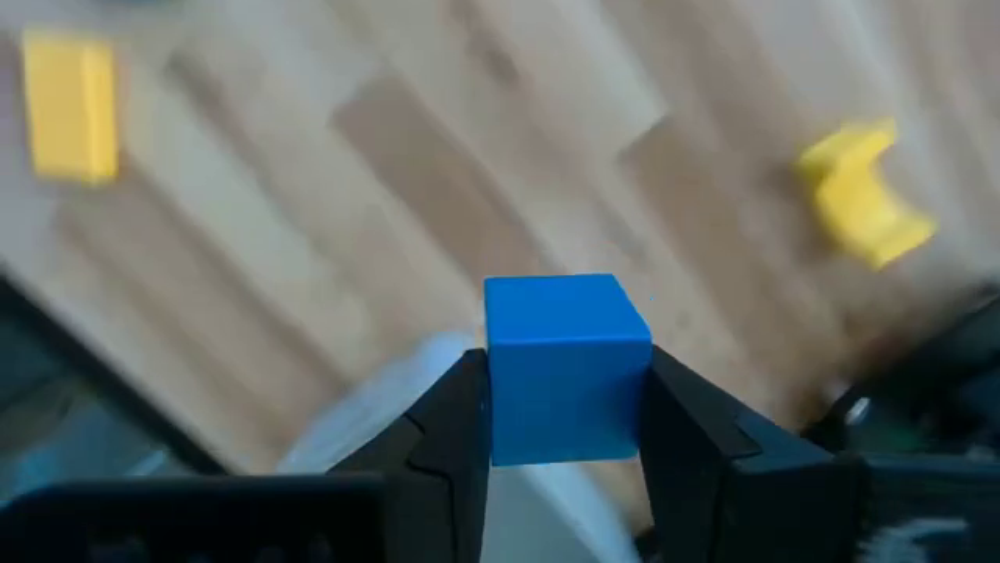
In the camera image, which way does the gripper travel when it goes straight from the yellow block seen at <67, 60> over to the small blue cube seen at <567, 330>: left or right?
right
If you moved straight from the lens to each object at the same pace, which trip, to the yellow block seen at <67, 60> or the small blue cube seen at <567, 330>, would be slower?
the yellow block
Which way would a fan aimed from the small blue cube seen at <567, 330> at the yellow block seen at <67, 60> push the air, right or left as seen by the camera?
left
